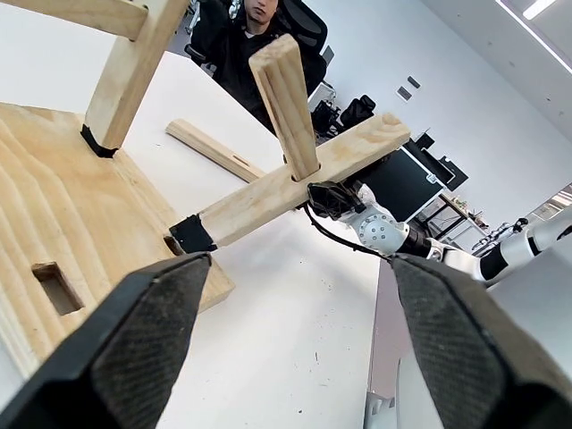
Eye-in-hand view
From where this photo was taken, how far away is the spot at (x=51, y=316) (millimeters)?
About 153 mm.
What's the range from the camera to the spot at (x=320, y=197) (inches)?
About 10.1 in.
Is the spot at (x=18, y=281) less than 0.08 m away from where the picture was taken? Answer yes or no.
No.
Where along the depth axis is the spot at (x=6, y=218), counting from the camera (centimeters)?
About 16.8 cm.
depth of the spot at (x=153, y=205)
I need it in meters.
About 0.255 m.
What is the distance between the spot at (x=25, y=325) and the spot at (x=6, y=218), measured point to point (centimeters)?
About 7.3 cm.
